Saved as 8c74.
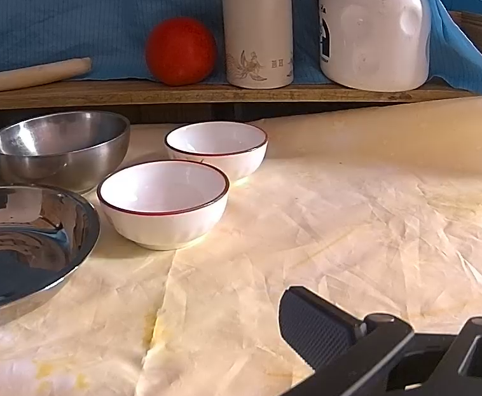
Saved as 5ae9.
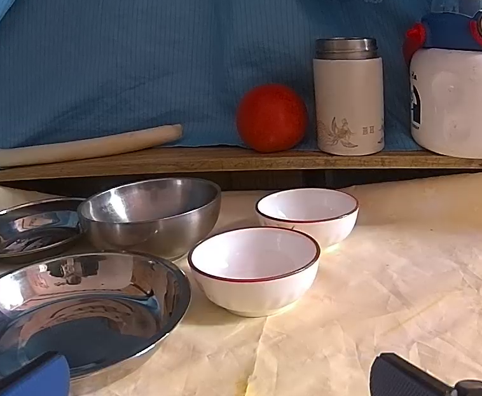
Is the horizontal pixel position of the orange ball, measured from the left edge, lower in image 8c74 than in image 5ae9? yes
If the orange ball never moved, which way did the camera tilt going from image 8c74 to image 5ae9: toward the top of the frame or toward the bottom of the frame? toward the top of the frame
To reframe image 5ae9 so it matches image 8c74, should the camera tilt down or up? down
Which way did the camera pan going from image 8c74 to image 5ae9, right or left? left
